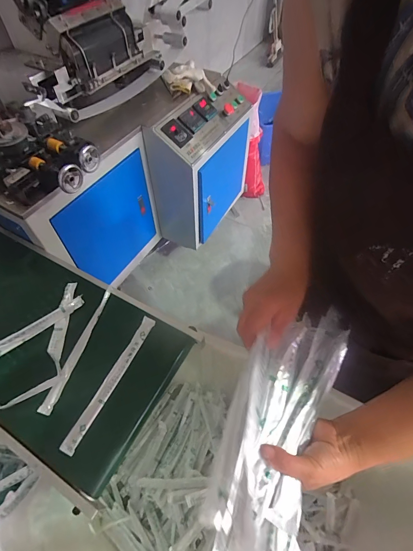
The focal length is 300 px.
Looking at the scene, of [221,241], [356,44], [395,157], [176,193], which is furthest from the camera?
[221,241]

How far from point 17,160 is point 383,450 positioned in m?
0.875

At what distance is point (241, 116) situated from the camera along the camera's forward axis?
107.6 cm

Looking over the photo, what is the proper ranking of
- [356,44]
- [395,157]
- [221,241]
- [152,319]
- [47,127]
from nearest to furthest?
[356,44], [395,157], [152,319], [47,127], [221,241]

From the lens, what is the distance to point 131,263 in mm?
1168

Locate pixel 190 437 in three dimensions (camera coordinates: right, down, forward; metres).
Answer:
(-0.046, 0.456, 0.842)

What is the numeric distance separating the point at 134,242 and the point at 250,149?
2.158 ft

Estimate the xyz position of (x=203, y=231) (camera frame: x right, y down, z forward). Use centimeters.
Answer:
(-1.1, -17.3, 118.6)

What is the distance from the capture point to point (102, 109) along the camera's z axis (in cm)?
92.6

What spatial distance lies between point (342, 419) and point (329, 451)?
0.041m

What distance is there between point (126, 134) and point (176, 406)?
2.756 ft

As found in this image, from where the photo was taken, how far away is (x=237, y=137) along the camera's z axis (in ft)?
3.623

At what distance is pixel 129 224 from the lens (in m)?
1.076

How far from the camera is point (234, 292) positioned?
4.067 feet

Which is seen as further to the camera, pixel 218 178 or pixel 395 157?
pixel 218 178

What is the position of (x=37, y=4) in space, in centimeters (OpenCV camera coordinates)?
(-40.5, -64.8, 71.5)

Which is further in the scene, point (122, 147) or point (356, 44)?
point (122, 147)

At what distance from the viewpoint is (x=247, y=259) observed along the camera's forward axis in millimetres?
1339

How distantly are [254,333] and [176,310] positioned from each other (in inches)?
33.69

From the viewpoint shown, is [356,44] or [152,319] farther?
[152,319]

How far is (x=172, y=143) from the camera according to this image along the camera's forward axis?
0.913 meters

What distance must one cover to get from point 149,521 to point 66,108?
110.9 centimetres

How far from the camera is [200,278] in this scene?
1311mm
